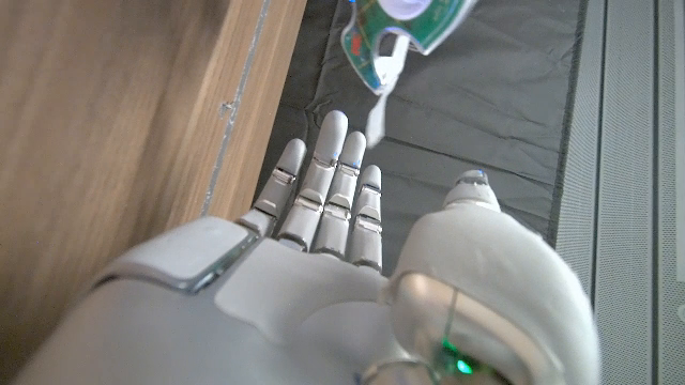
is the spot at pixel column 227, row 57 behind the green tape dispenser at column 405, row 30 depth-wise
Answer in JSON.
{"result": true}

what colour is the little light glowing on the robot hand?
the little light is green.

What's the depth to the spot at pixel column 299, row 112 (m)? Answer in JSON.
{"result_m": 0.577}

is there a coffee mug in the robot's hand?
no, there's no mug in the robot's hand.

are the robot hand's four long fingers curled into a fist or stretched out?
they're stretched out.

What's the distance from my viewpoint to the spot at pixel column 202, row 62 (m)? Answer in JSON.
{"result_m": 0.172}

